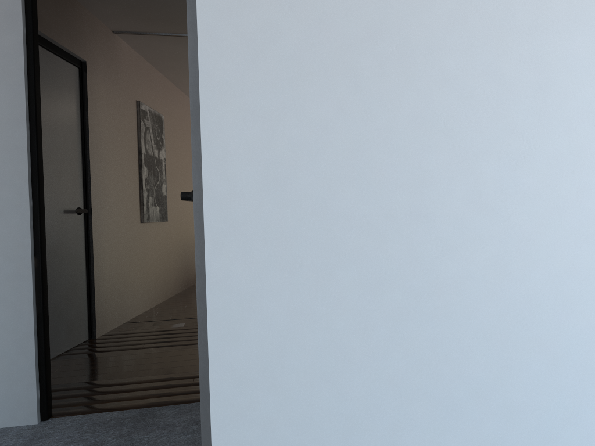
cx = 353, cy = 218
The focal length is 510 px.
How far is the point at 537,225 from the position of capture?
1030 mm

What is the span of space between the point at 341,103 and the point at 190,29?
32.1 inches

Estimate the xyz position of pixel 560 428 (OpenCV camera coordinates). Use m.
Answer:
(0.42, 0.43, 1.04)

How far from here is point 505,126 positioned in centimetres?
102

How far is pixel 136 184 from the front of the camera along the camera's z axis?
4813mm

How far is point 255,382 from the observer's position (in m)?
1.00

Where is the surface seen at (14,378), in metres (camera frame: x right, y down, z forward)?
(-1.49, 0.71, 2.24)

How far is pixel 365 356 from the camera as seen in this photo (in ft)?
3.31

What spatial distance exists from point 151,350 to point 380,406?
289cm

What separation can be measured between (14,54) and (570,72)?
231cm

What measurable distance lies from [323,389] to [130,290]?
13.4ft

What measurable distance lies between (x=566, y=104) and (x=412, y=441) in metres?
0.74

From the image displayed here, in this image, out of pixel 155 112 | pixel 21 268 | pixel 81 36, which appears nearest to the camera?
pixel 21 268

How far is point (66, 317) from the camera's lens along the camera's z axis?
11.6 feet

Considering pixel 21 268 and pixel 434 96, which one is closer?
pixel 434 96

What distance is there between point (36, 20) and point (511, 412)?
253cm

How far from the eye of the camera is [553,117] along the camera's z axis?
3.38ft

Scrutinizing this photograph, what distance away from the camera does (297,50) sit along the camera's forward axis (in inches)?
39.2

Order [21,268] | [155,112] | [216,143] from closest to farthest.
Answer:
[216,143]
[21,268]
[155,112]

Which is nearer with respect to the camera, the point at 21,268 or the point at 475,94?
the point at 475,94

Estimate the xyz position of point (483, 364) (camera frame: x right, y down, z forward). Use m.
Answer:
(0.26, 0.29, 1.03)

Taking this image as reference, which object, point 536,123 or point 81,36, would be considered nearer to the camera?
point 536,123

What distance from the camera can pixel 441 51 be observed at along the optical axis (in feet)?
3.33
